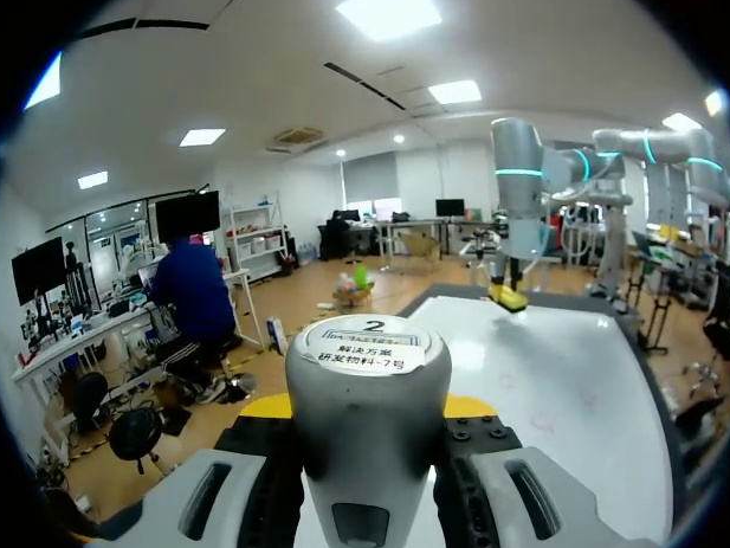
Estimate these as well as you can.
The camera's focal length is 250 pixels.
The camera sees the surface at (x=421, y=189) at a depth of 203.2 in.
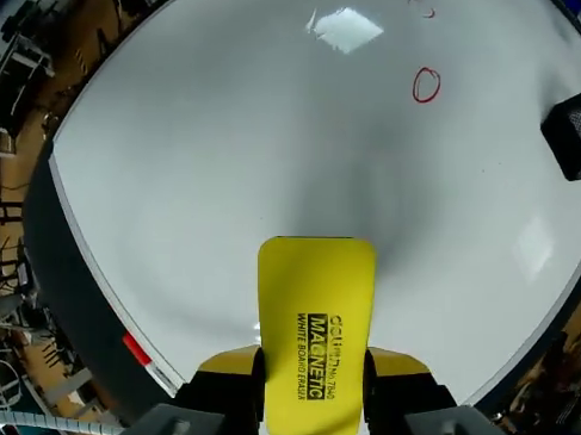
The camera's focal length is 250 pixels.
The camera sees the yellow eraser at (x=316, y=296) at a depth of 3.6 in.
